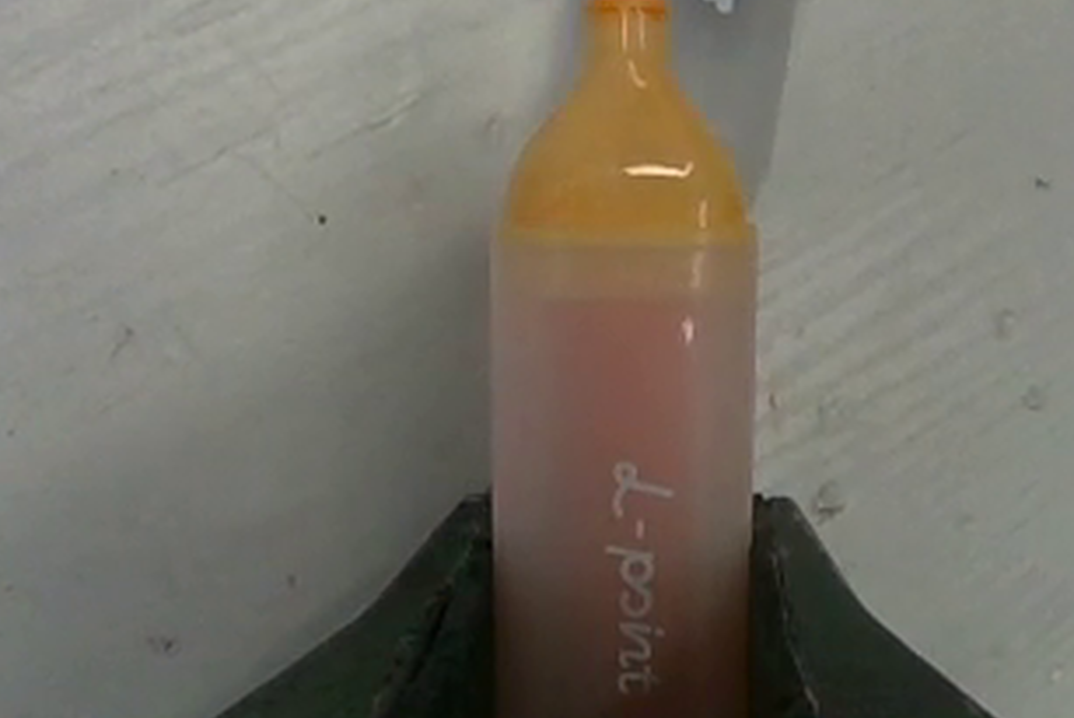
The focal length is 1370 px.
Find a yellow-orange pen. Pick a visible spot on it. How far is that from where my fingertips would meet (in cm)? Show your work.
Where the fingertips would meet: at (653, 524), depth ≈ 14.8 cm
Yellow-orange pen: at (624, 236), depth ≈ 12.9 cm
Ahead = object depth - fingertip depth = 12.9 - 14.8 = -1.9 cm
Right of the fingertips ≈ -0.2 cm
Down from the fingertips ≈ -3.0 cm
Distance = √(ahead² + right² + down²) = √((-1.9)² + (-0.2)² + (-3.0)²) = 3.6 cm
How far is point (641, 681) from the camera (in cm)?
13.1
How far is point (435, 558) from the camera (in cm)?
12.4
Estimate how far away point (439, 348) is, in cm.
15.1
